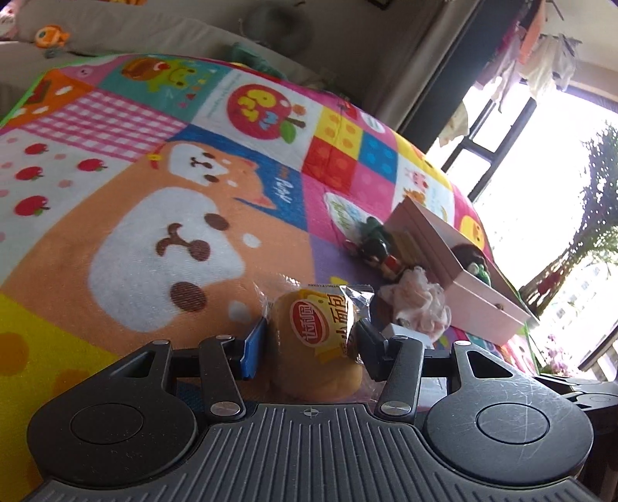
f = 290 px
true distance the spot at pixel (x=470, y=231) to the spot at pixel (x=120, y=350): 76 cm
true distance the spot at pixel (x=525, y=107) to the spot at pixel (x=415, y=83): 237 cm
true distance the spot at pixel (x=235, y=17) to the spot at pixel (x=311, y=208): 120 cm
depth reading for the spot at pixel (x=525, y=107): 204 cm
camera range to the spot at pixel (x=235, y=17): 93 cm
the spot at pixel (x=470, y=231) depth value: 67 cm
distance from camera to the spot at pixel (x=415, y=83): 84 cm
